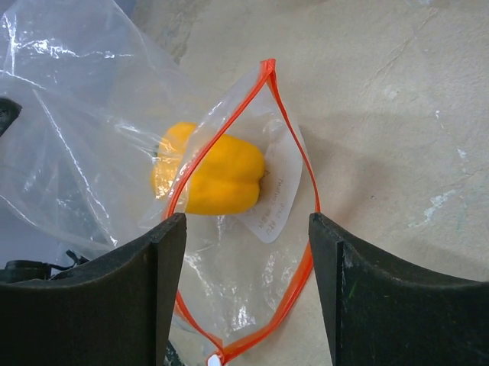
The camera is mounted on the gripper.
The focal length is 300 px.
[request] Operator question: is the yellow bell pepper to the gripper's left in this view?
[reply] Yes
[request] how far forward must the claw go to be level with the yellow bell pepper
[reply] 58 millimeters
